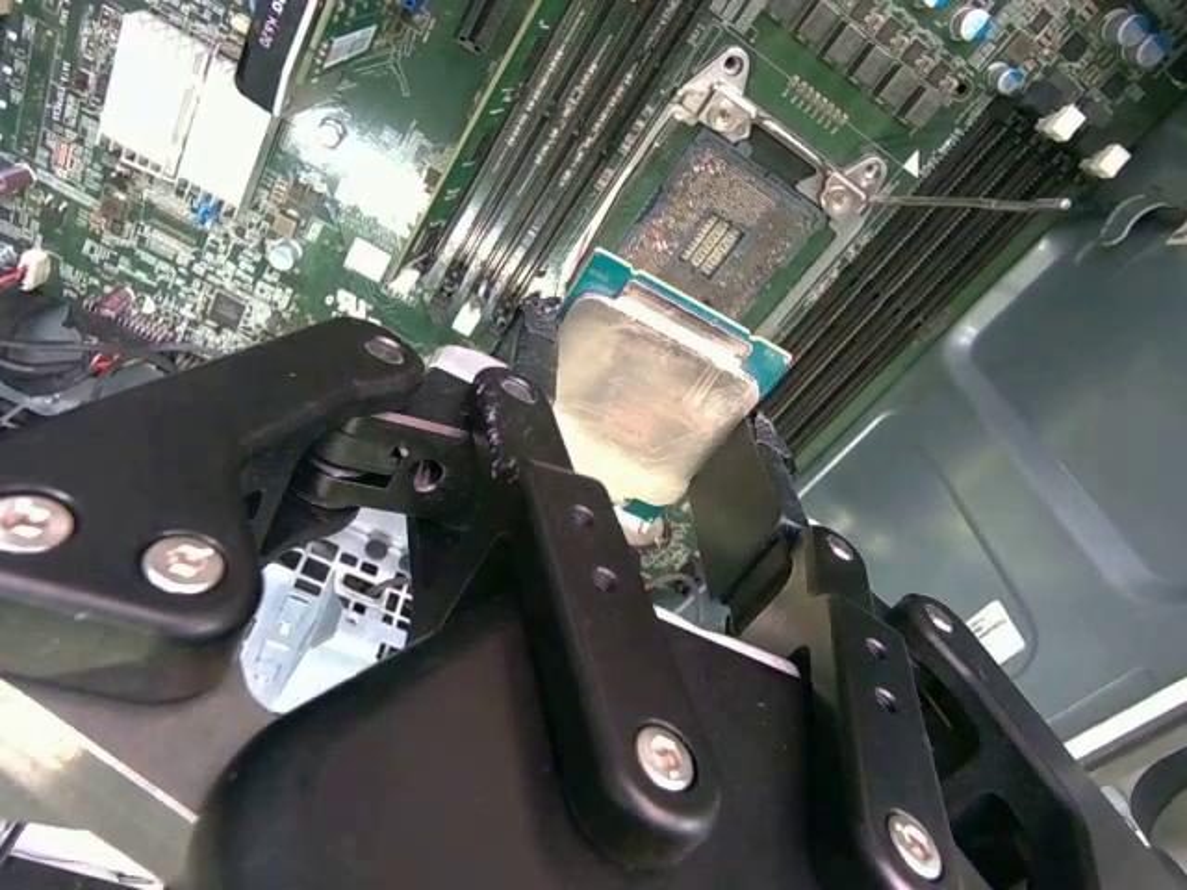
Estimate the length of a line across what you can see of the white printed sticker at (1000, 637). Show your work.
Physical size ≈ 1.5 cm
Opposite edges: (981, 608), (1012, 655)
Size in the image = √((1012 - 981)² + (655 - 608)²) = 56 px
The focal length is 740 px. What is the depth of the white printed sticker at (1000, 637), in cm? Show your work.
Distance from the camera = focal length · physical size / size in the image = 740 · 1.5 / 56 = 19.8 cm
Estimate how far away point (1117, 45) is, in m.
0.208
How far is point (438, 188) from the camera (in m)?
0.204
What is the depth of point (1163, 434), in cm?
18.1
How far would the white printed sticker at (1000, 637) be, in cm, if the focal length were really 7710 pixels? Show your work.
Distance from the camera = focal length · physical size / size in the image = 7710 · 1.5 / 56 = 206.5 cm
